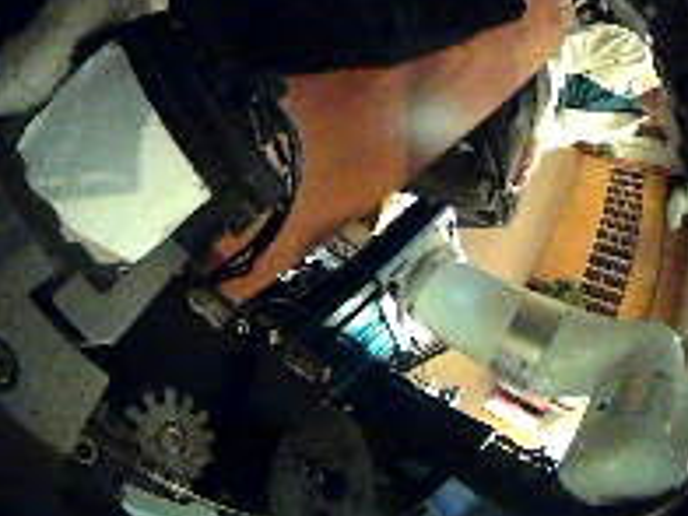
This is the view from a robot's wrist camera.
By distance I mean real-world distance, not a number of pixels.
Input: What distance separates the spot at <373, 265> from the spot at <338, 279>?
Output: 40 mm.
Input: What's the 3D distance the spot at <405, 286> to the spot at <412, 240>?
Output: 53 mm.
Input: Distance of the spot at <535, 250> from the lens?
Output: 3769 mm.
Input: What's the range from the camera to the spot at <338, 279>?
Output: 293 mm.
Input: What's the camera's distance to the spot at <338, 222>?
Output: 152 mm.
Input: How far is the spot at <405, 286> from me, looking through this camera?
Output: 306 mm.
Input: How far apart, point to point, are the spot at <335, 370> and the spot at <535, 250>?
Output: 4590 mm.
